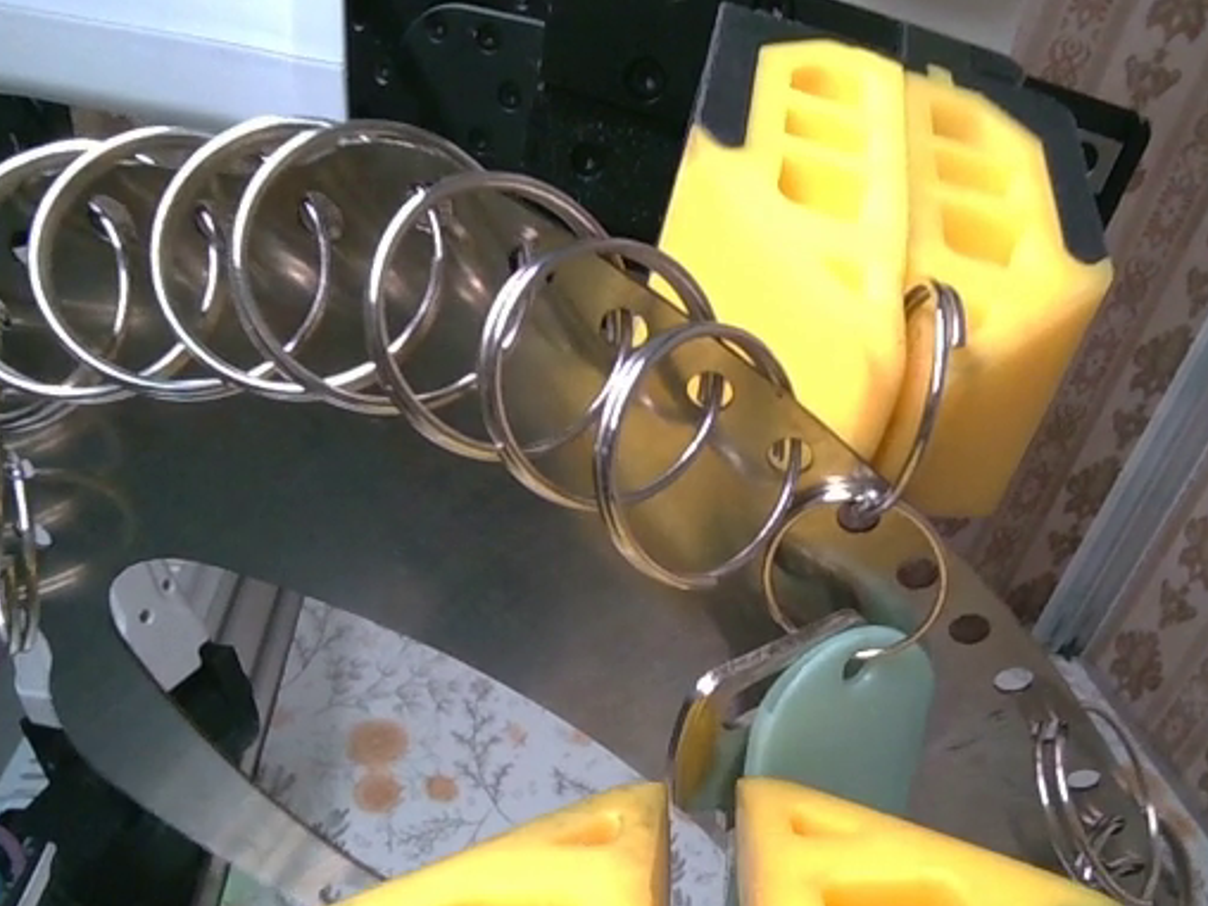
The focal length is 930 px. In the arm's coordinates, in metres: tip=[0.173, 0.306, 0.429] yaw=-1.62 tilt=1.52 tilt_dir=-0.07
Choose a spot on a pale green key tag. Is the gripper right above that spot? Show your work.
Pale green key tag: pixel (842, 712)
Where the gripper would land: below the image
Offset right in the image: about 0.013 m
Offset up in the image: about 0.010 m
Image right, in the arm's axes = (cos(yaw), sin(yaw)) = (cos(-1.62), sin(-1.62)) = (-0.049, -0.999)
Image up, in the arm's axes = (-sin(yaw), cos(yaw)) = (0.999, -0.049)
Move = offset right * image right + offset up * image up = 0.013 * (-0.049, -0.999) + 0.010 * (0.999, -0.049) = (0.009, -0.013) m
Target = tip + move = (0.173, 0.306) + (0.009, -0.013) = (0.182, 0.293) m
Length of the move = sqrt(0.009^2 + (-0.013)^2) = 0.016 m
Lined up (within 0.02 m)? 0.016 < 0.02, so yes
